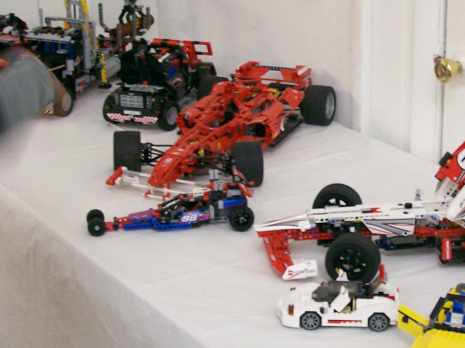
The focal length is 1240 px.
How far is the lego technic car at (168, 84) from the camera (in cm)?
275.6
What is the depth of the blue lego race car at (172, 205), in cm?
212.4
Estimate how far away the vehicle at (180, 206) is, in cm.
212.4
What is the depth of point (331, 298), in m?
1.728
